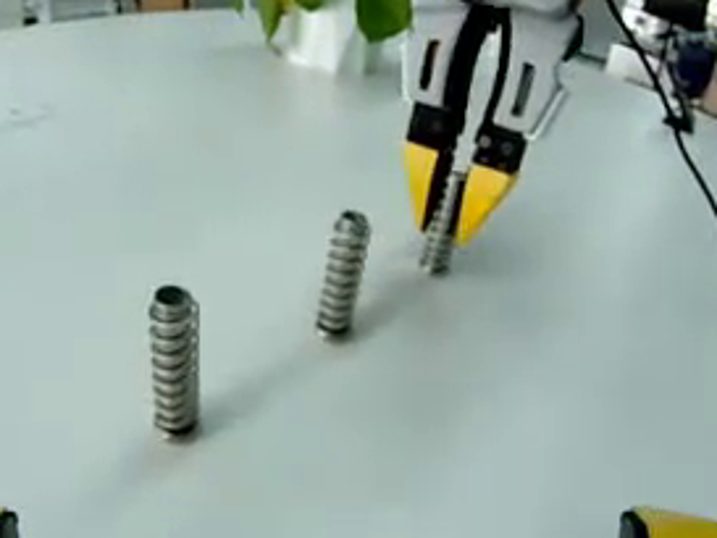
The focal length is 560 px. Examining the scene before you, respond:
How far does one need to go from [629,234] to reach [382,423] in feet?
1.062

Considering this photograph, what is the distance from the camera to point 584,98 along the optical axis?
100.8cm

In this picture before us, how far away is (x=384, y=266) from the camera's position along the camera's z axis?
311mm

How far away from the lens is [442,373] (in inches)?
9.46

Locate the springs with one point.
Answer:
(340, 274)

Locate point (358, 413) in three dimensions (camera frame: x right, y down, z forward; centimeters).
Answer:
(0.1, 5.6, 21.1)

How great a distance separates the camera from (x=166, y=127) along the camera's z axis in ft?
1.477

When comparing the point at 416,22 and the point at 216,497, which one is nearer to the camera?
the point at 216,497

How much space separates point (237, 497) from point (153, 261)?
0.484ft

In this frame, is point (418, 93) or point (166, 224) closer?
point (418, 93)

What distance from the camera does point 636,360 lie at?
0.275 meters

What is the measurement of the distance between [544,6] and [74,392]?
248 millimetres

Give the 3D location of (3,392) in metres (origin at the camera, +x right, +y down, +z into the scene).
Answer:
(-0.135, 0.047, 0.178)

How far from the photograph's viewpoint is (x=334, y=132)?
0.502m

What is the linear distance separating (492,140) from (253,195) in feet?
0.541

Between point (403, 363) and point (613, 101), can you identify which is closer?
point (403, 363)

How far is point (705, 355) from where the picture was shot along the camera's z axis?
0.954 feet

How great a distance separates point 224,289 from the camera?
264 millimetres
